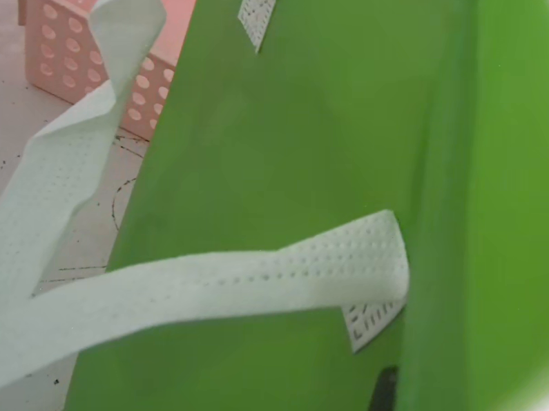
1. So how far away from us is the point at <250, 36> in this picture, in mm?
156
2. From where this photo was taken, how far away is the point at <384, 352>, in mm?
95
3. Looking at this photo, is the point at <208, 43> or the point at <341, 51> farther from where the picture was taken?
point at <208, 43>
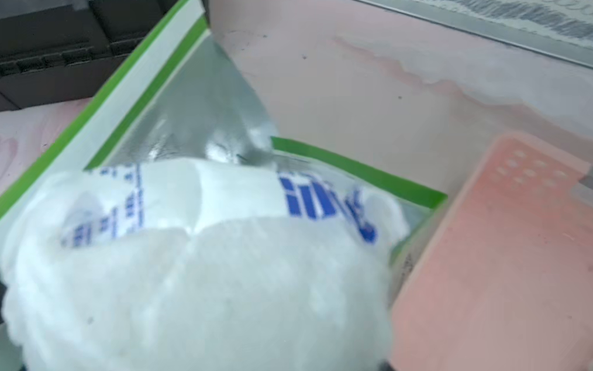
4. So how far away from us is the point at <151, 205> in this picture, in mm?
69
5. From where this photo was taken, how far away is the point at <470, 9>, in mm?
535
6. Looking at this photo, is the point at <383, 20> or the point at <464, 261> farther from where the picture was taken?
point at <383, 20>
